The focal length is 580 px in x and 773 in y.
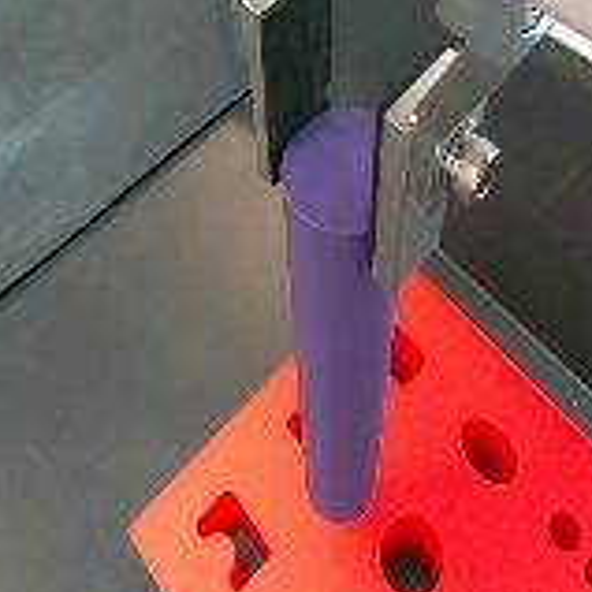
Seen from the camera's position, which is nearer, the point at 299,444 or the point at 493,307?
the point at 299,444

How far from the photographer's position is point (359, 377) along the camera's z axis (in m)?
0.18

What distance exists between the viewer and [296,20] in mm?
135

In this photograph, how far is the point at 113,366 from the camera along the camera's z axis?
0.45 m

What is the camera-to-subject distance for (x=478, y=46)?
0.11 m

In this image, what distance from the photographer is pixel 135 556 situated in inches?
15.01

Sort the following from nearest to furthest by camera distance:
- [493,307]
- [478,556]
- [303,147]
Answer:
[303,147] → [478,556] → [493,307]

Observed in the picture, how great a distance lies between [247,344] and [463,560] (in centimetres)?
20.3

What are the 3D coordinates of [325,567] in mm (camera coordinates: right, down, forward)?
(17, 114, 319)

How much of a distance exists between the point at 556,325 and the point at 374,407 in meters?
0.27

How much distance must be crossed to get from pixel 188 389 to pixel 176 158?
0.19 metres

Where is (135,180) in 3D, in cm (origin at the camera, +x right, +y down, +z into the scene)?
(-14.4, -7.8, 53.1)

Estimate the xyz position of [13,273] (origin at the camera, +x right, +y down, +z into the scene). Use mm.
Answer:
(-235, -14, 488)

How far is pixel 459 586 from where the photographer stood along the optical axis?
309 mm

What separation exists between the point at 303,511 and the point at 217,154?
0.965 ft

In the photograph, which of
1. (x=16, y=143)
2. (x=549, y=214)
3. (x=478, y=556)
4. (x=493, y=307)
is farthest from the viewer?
(x=16, y=143)

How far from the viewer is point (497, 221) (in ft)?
1.39

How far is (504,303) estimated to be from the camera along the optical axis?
44.4 cm

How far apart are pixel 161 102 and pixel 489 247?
1.013 feet

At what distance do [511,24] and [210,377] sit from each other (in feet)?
1.19

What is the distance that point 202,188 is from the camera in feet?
1.73

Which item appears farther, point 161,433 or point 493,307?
point 493,307

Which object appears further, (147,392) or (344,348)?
(147,392)
